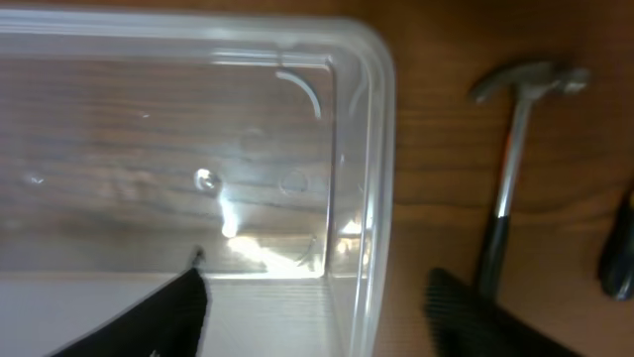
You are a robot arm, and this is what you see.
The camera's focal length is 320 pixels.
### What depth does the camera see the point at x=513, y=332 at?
2.5 inches

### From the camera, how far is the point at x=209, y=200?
9.0 inches

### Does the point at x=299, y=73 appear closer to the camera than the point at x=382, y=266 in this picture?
Yes

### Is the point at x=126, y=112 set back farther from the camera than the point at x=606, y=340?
No

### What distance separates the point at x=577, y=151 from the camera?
8.8 inches

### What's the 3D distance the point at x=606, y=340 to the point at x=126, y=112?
16.8 inches

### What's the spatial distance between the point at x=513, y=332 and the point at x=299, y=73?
6.9 inches

